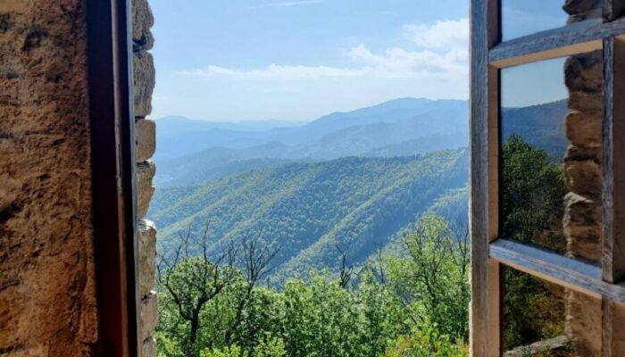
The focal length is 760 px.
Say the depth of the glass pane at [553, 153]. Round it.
Approximately 1.4 m.
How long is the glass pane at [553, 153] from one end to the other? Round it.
That's around 0.3 m.
